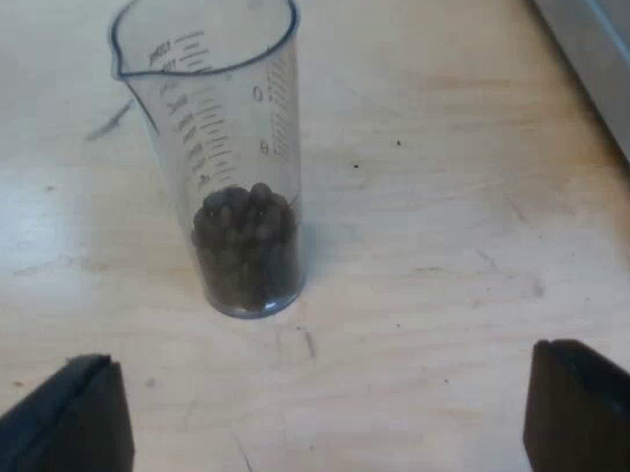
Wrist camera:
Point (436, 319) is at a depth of 10in.
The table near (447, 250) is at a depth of 11in.
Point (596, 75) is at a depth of 12in.
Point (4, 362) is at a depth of 10in.
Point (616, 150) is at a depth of 13in.
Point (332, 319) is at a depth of 10in.
